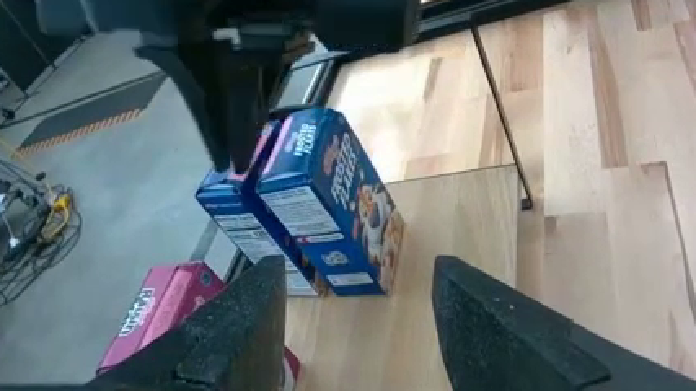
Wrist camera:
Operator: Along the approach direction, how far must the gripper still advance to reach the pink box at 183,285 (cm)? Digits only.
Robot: 16.0
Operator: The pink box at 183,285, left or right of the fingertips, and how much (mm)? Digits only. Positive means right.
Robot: -83
